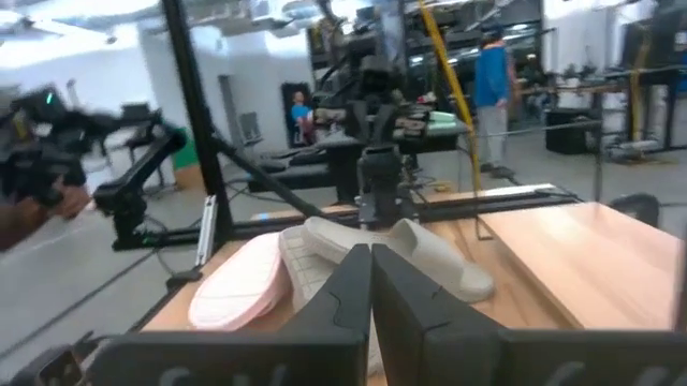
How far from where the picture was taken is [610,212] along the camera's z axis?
20.89 inches

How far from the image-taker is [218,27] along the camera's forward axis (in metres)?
4.30

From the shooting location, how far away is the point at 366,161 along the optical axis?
705mm

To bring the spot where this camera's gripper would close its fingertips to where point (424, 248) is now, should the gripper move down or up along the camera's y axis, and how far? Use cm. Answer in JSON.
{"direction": "down", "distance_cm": 4.6}

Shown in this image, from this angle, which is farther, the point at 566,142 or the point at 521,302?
the point at 566,142

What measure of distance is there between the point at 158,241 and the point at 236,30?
4.22m

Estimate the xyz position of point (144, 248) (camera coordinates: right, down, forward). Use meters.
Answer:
(-0.463, 0.125, 0.813)

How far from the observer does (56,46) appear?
378.1 centimetres

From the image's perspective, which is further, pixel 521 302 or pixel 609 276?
pixel 521 302

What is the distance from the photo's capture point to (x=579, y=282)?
1.224 ft

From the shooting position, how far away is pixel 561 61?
460.2 centimetres

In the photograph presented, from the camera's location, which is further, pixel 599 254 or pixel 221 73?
pixel 221 73

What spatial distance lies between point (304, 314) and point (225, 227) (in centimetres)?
75.1

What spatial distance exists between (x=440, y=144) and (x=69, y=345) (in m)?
0.94

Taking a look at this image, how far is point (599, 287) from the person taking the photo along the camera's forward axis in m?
0.36

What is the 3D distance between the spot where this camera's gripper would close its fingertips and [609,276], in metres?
0.40

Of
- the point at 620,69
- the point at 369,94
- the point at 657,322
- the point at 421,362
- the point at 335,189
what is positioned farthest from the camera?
the point at 620,69

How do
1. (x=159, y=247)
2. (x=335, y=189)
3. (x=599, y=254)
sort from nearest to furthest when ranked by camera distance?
(x=599, y=254)
(x=159, y=247)
(x=335, y=189)

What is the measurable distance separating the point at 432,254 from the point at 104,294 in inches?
108.76

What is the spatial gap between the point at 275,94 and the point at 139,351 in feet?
15.78

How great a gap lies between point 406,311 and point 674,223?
3.15 meters

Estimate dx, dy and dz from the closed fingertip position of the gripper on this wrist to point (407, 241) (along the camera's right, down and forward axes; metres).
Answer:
(0.078, 0.044, 0.359)

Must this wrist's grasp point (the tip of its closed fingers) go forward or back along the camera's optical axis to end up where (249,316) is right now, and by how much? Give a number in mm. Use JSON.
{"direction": "forward", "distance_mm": 309}

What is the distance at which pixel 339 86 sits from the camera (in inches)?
21.52

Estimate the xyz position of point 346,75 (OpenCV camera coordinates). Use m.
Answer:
(0.008, -0.190, 0.550)

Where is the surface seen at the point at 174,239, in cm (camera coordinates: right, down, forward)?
(-38.9, 10.3, 80.9)

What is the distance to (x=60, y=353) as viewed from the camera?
0.37 metres
